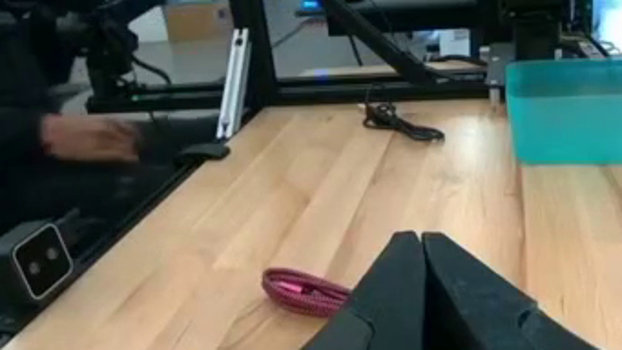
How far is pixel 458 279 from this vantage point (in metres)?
0.08

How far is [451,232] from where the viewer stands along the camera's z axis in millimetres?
447

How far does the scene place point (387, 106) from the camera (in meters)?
0.71

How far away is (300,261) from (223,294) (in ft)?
0.20

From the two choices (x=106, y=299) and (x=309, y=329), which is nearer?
(x=309, y=329)

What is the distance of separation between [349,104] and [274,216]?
29.2 centimetres

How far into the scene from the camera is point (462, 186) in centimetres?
51.3

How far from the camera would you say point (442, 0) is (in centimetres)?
105.8

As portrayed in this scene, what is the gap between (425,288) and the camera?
0.266 feet

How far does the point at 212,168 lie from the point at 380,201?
0.21 m

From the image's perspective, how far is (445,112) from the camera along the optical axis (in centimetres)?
69.4

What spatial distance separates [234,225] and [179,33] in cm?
444.1

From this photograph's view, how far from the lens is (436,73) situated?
740mm

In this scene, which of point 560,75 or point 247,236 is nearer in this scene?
point 247,236

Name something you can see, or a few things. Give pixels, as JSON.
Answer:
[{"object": "purple cable", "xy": [307, 292]}]

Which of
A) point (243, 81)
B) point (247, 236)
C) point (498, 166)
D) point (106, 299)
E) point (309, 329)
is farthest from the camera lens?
point (243, 81)

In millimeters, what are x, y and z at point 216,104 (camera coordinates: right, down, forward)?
(-130, -99, 842)

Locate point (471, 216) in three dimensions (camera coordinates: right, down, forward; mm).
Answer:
(129, 33, 464)
